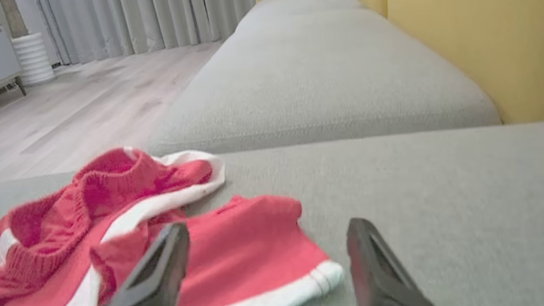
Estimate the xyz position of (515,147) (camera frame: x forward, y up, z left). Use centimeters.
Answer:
(34.5, 0.4, -21.1)

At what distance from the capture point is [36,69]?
121.77 inches

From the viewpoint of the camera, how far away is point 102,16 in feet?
12.096

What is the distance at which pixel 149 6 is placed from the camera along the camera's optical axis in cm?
363.9

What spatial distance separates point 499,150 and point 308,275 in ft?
0.760

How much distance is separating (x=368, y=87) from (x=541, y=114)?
23.4cm

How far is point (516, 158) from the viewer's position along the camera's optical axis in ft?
1.072

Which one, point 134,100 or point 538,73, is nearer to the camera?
point 538,73

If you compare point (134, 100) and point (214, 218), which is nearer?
point (214, 218)

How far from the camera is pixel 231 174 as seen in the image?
368 millimetres

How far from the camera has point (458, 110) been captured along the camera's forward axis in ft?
1.877

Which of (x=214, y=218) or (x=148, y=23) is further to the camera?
(x=148, y=23)

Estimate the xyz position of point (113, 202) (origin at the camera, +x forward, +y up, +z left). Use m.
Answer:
(0.280, -0.036, 0.115)

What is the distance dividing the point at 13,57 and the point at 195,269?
10.429 ft

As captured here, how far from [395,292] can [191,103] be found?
2.142 ft

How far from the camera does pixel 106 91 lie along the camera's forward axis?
8.434 ft

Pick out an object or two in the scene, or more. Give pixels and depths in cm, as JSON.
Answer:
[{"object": "shorts", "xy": [72, 258], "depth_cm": 23.0}]

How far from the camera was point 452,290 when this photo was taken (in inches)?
7.93
